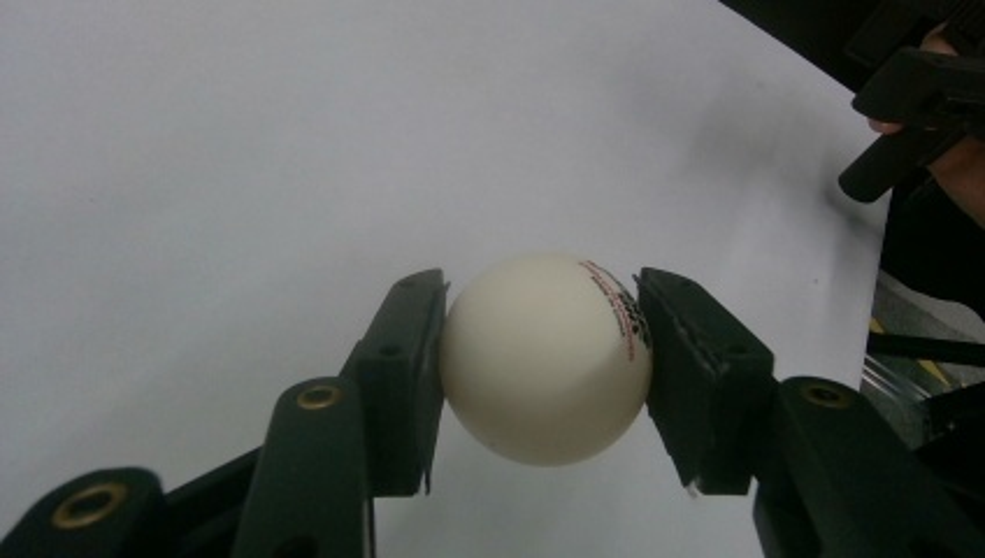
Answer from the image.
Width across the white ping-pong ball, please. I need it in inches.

1.3

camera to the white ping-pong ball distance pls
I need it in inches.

2.9

